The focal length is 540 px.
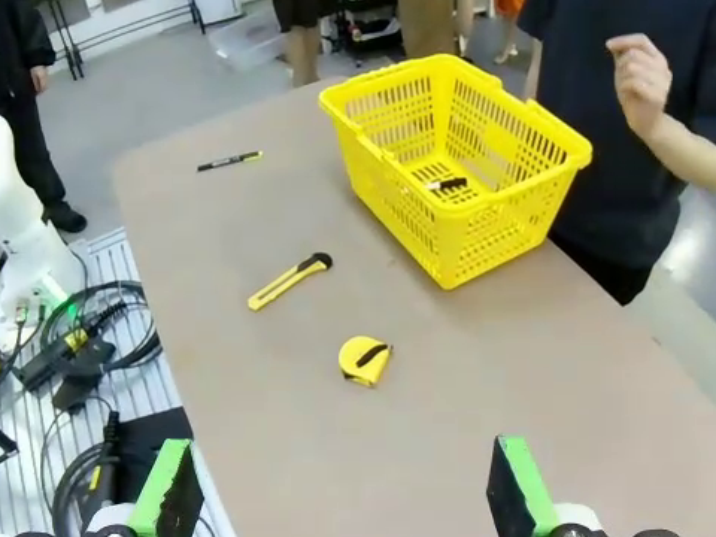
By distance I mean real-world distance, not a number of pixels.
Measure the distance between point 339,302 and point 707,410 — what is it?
1.758 ft

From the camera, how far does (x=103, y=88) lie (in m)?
3.367

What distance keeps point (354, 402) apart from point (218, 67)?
3.167 m

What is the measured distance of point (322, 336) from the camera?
728mm

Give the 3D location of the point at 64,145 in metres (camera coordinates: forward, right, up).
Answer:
(2.900, -1.767, 0.759)

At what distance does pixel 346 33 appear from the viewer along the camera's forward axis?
3.160 meters

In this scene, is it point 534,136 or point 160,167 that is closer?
point 534,136

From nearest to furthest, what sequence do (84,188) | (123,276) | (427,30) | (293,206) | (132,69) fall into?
(293,206) < (123,276) < (427,30) < (84,188) < (132,69)

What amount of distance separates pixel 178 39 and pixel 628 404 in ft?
13.427

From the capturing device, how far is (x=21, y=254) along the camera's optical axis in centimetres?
88.8

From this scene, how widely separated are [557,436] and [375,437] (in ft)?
0.721

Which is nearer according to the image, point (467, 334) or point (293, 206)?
point (467, 334)

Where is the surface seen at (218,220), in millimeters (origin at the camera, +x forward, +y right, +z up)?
(911, -240, 84)

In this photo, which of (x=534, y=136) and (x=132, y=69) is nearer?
(x=534, y=136)

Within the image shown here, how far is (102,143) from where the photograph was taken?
9.339 feet

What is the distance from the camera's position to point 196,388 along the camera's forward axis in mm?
683

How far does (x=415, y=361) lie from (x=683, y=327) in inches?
60.43

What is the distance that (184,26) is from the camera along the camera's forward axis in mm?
3998

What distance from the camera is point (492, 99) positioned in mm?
803

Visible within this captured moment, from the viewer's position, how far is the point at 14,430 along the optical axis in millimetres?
794

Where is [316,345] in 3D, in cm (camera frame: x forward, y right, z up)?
(71.8, -5.5, -10.3)

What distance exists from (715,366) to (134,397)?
182.2 centimetres

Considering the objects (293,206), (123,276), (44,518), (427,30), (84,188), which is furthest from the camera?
(84,188)
